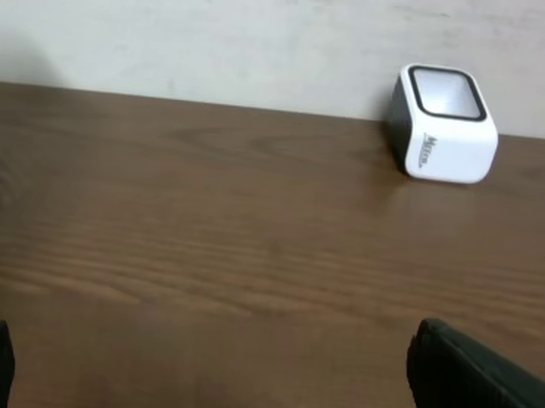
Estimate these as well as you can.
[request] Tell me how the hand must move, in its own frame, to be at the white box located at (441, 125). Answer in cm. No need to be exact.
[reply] 23 centimeters to the right / 9 centimeters down / 37 centimeters forward
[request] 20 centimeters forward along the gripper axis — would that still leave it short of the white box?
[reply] yes
